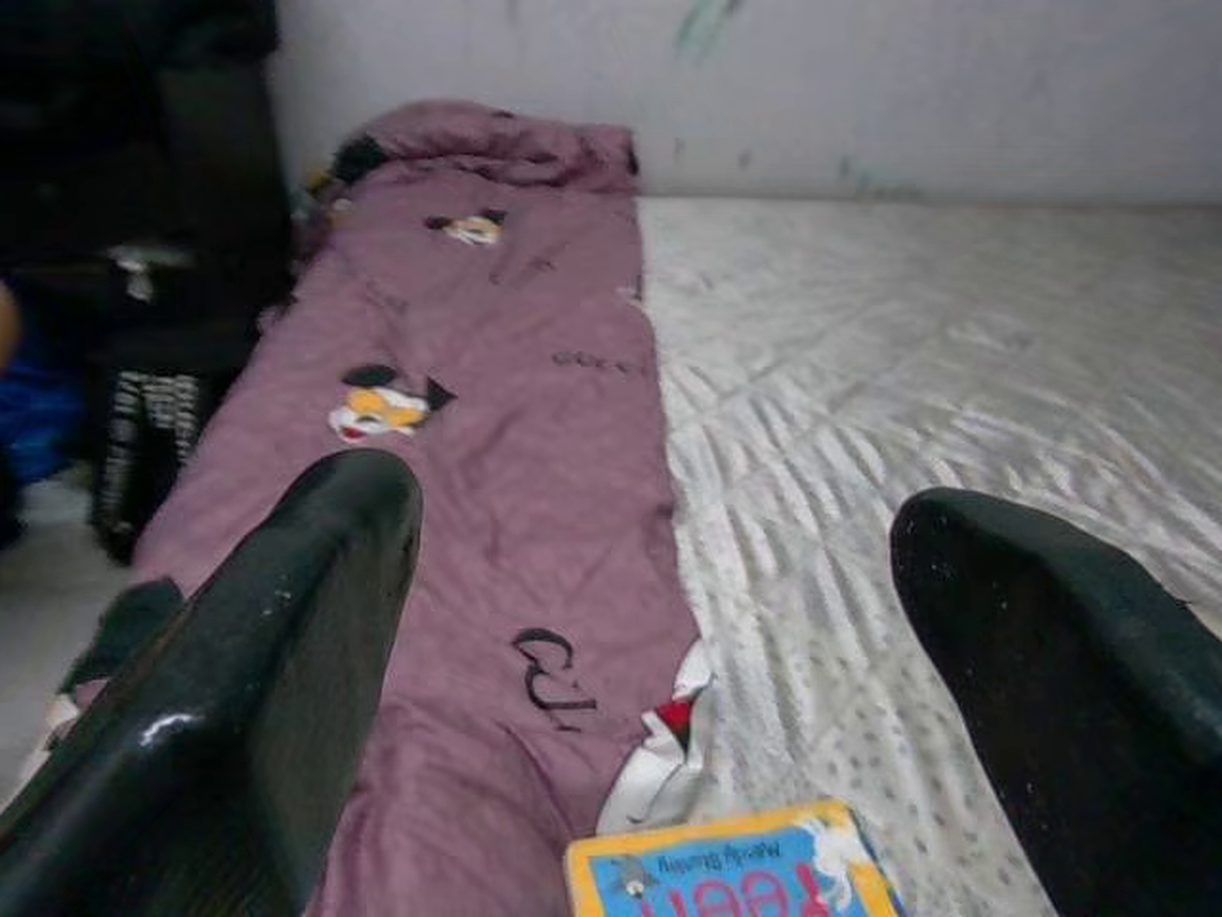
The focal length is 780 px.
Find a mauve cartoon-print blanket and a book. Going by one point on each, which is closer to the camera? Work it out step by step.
Mauve cartoon-print blanket: at (464, 333), depth: about 85.3 cm
Book: at (799, 860), depth: about 40.9 cm
Compare the depths: 40.9 < 85.3
Closer to the camera: book
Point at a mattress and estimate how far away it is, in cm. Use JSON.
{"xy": [863, 354], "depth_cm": 90.2}
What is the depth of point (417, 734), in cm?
39.3
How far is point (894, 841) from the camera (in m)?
0.428
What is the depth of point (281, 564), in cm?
6.9
